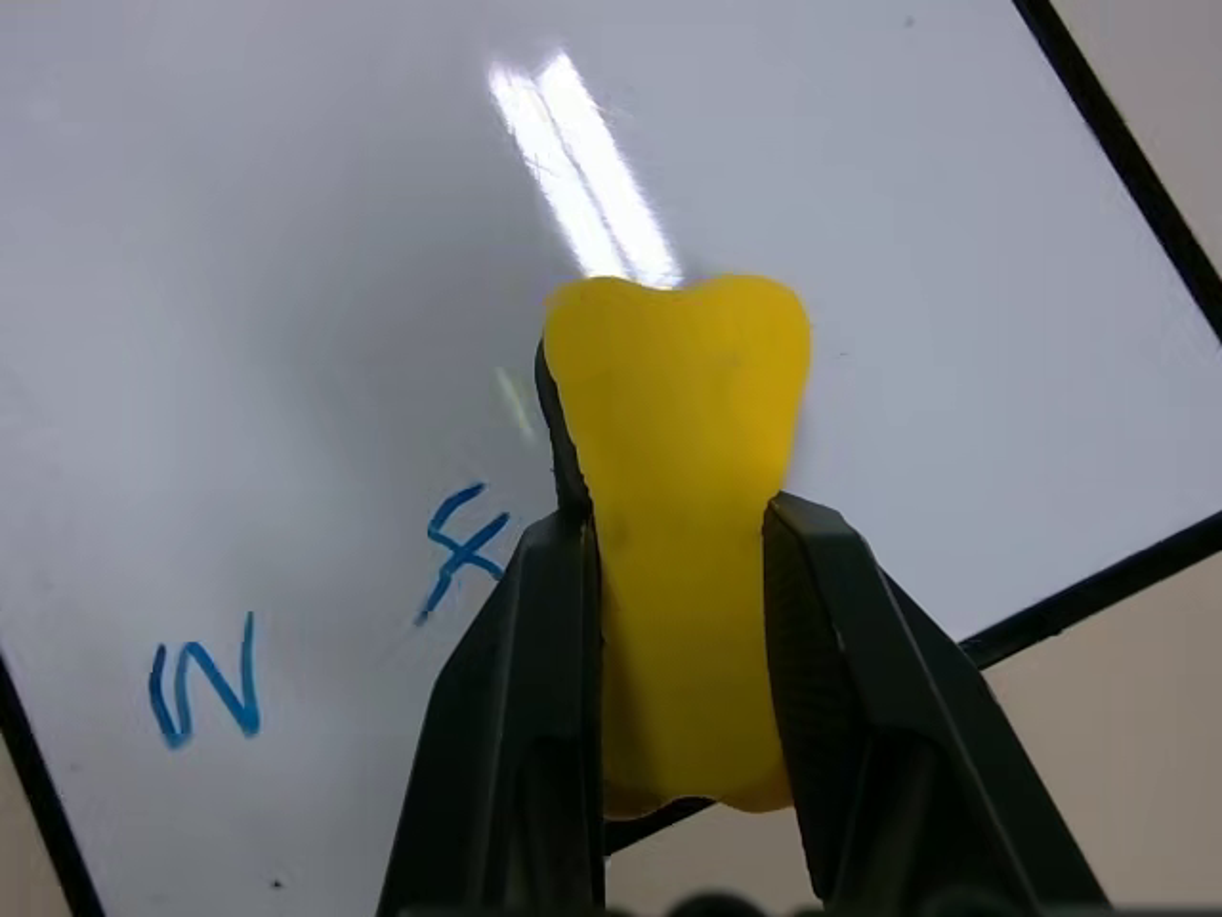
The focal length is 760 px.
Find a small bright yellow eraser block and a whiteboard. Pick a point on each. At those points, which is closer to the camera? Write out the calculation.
Small bright yellow eraser block: at (680, 383), depth ≈ 9.5 cm
Whiteboard: at (294, 220), depth ≈ 14.1 cm
Compare the depths: 9.5 < 14.1
Closer to the camera: small bright yellow eraser block
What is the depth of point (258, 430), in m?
0.138
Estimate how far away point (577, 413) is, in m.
0.095
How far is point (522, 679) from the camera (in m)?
0.066
